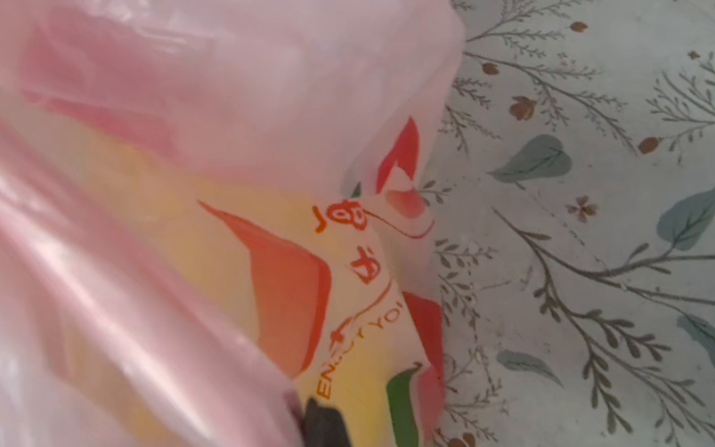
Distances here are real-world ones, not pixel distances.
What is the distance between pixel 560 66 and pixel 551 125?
29 millimetres

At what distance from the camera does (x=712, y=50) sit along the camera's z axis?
0.269 meters

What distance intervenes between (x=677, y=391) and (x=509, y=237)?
7.6 centimetres

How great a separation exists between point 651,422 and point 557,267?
0.190 feet

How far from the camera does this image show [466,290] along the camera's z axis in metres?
0.269

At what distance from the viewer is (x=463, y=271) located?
10.66 inches

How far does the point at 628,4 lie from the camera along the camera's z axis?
28.3 cm

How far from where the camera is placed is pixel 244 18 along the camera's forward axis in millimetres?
91

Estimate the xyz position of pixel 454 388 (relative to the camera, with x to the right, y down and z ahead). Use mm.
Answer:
(37, 59, 260)

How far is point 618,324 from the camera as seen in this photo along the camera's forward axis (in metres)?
0.251

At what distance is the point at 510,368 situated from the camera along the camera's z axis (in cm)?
25.6

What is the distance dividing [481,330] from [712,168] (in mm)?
112

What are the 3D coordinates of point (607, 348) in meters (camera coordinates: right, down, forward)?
(0.094, 0.041, 0.250)

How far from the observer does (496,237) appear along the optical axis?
27.1 centimetres

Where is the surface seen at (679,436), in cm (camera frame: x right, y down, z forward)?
(11.2, 6.6, 23.9)

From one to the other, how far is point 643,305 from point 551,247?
0.123 feet

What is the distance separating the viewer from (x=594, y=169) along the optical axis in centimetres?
26.8
